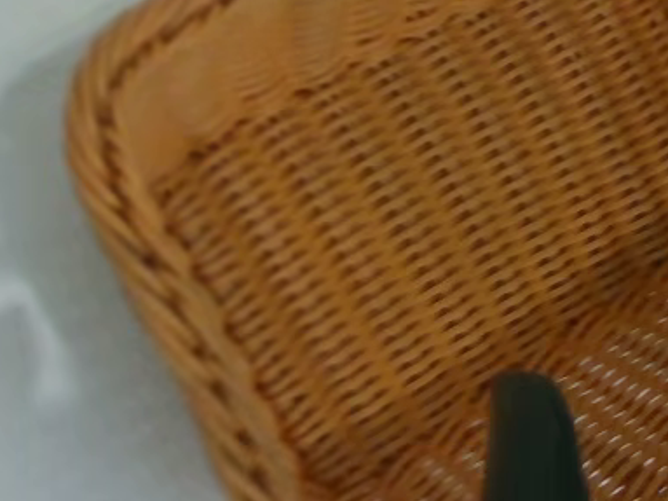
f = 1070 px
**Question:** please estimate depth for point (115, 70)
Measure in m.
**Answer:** 0.253 metres

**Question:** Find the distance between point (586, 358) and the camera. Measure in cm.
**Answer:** 38.8 centimetres

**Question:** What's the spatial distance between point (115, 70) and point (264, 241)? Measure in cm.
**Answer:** 11.1 centimetres

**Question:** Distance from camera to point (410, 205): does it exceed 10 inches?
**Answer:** Yes

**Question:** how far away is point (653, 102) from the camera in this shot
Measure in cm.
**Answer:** 41.7 centimetres

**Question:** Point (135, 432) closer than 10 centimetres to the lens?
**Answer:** No

